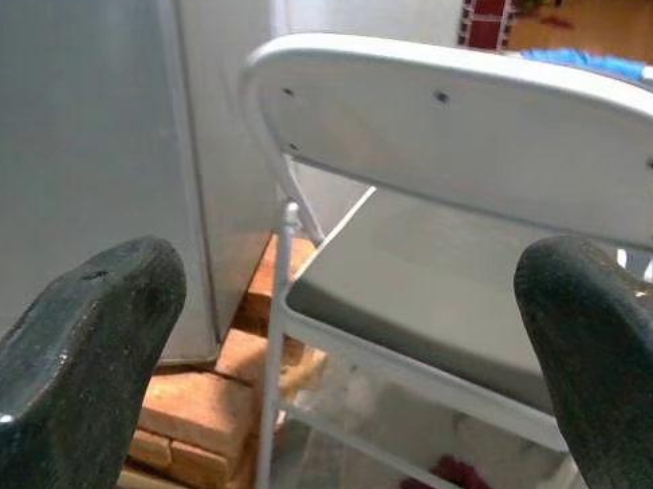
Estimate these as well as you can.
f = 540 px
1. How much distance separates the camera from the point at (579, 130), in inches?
14.6
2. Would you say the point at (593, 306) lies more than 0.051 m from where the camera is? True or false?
true
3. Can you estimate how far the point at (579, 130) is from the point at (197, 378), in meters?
0.665
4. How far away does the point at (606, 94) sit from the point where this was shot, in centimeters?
34.2
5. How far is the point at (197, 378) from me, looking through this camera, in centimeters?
84.1
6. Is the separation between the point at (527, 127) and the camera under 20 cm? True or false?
false
